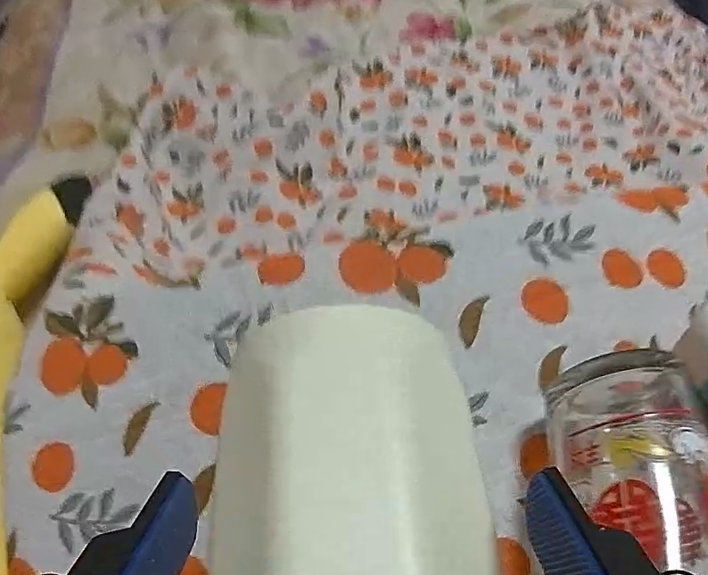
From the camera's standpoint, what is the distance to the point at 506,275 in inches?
8.92

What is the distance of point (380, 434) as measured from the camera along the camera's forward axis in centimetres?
12.6

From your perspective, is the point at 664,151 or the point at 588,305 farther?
the point at 664,151

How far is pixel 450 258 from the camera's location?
0.760 feet

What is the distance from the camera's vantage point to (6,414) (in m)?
0.20

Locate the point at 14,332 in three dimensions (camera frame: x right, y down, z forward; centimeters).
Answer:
(-28.9, 3.2, 40.2)

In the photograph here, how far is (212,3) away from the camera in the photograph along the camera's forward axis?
33.14 inches

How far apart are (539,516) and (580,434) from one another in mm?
50

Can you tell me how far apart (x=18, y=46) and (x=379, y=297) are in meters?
0.91

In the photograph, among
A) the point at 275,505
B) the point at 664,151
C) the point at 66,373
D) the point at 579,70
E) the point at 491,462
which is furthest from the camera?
the point at 579,70

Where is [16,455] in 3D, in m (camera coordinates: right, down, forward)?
(-0.143, 0.067, 0.192)

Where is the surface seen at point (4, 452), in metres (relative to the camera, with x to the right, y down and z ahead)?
(-0.150, 0.067, 0.193)

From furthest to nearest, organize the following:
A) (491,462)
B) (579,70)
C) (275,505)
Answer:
1. (579,70)
2. (491,462)
3. (275,505)

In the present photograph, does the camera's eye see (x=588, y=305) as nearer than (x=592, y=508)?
No

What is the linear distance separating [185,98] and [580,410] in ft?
2.14

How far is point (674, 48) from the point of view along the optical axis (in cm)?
73.8

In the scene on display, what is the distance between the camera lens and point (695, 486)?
0.12 metres

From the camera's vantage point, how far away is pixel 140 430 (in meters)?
0.20

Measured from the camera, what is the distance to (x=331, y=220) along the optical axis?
1.824 ft

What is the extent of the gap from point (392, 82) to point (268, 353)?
2.068 feet

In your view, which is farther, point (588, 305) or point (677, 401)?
point (588, 305)

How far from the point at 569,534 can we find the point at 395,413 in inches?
2.06

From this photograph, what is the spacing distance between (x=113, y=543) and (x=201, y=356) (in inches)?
5.12
